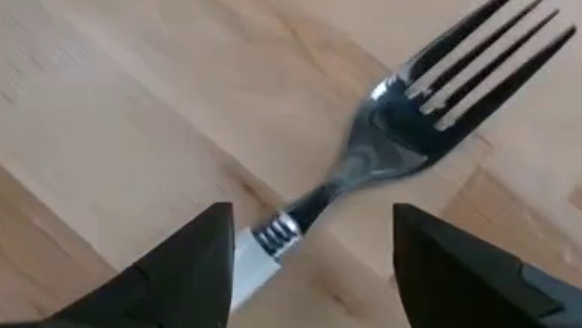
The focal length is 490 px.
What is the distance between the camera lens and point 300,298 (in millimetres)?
126

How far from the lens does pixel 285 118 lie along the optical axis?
12.8cm

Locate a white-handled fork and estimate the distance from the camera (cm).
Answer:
(421, 114), 12.4 cm

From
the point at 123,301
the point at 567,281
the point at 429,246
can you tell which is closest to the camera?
the point at 123,301

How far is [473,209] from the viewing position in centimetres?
12.3

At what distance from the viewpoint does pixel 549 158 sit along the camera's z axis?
0.121m

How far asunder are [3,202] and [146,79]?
5.4 centimetres

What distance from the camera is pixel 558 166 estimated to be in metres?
0.121

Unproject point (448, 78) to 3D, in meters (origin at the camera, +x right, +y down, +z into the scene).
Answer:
(0.040, -0.022, 0.124)

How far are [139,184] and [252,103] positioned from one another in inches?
1.50

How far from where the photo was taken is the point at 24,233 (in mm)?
133

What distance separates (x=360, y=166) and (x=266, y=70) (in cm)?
3.5

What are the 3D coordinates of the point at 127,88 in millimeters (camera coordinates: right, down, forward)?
(-45, -21, 132)

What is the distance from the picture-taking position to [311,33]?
127 mm

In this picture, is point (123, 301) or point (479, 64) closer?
point (123, 301)

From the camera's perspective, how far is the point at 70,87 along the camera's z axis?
13.3 centimetres

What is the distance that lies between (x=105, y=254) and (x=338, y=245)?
6.3 centimetres

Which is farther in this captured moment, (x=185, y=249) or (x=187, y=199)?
(x=187, y=199)
